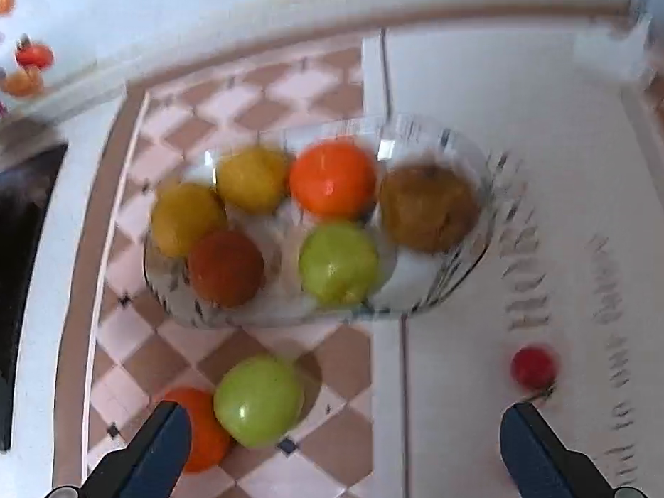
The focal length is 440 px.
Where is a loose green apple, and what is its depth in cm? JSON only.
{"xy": [259, 401], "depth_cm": 26.1}
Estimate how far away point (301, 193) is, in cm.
30.0
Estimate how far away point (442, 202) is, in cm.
25.3
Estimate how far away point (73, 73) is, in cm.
46.0
